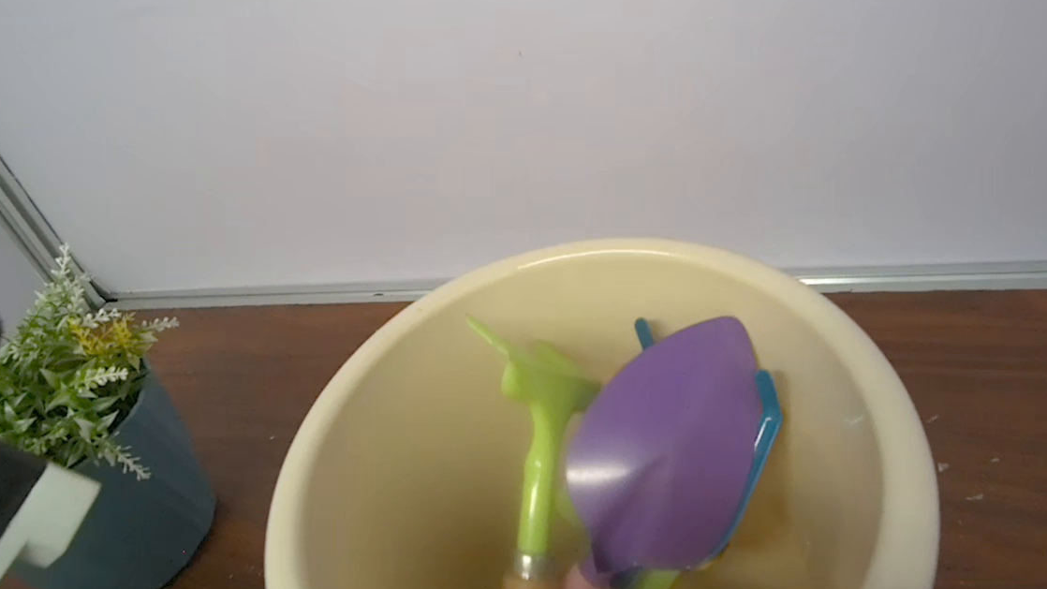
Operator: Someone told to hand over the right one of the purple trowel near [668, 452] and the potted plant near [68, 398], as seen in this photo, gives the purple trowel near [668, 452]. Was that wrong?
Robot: no
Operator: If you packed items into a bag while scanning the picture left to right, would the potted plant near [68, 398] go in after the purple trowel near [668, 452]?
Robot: no
